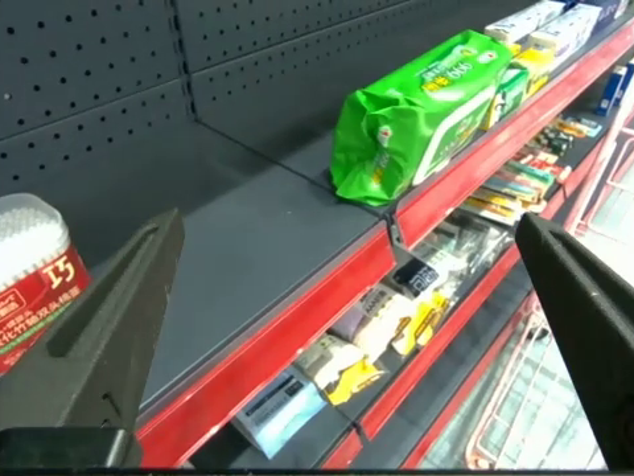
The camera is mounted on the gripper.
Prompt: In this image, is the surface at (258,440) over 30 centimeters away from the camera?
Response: yes

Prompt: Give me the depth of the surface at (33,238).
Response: 26.5 centimeters or so.

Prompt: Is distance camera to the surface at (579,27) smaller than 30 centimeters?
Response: no

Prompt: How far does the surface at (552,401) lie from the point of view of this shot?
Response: The surface at (552,401) sits about 117.1 centimeters away.

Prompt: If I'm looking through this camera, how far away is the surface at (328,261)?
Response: 34.5 centimeters.

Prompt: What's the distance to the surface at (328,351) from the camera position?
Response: It's roughly 70.3 centimeters from the lens.

